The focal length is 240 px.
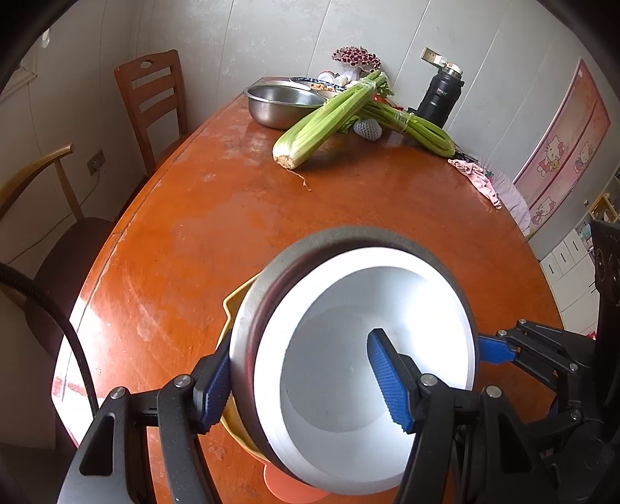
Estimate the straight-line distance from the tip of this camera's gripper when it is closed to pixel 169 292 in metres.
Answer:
0.126

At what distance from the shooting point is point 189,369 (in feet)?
0.482

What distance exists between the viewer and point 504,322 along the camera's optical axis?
0.817ft

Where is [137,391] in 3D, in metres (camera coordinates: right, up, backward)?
(-0.125, -0.088, -0.125)

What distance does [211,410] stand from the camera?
67 millimetres

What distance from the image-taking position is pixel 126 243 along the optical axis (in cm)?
19.0

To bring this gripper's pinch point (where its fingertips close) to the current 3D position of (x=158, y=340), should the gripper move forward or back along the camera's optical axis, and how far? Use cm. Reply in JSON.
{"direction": "forward", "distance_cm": 2.1}

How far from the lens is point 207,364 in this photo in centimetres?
8.4

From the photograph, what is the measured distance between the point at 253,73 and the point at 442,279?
1145 mm

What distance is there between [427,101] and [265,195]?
0.657m

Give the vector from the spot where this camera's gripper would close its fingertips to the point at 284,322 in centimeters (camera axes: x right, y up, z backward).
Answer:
(-0.8, 1.7, 4.9)

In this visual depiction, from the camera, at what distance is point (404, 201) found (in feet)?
1.113

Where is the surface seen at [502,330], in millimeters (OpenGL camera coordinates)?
(132, -40, -117)

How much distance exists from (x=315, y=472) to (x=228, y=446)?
8.7cm

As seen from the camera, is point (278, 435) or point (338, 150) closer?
point (278, 435)

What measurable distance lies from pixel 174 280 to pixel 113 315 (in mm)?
67

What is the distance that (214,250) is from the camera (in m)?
0.211

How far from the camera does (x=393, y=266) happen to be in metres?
0.098

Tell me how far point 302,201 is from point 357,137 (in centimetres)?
29.5

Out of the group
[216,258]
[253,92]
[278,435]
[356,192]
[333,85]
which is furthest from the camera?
[333,85]

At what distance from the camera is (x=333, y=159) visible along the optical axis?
0.360 meters

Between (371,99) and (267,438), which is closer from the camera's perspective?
(267,438)

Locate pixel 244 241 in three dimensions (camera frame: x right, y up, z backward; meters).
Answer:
(-0.061, 0.028, -0.224)

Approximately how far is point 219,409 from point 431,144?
27.12 inches

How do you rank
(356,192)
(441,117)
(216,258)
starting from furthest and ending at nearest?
(441,117) > (356,192) > (216,258)

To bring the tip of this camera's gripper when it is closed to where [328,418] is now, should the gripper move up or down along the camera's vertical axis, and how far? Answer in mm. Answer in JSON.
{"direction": "down", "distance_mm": 45}

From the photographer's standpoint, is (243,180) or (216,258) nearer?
(216,258)
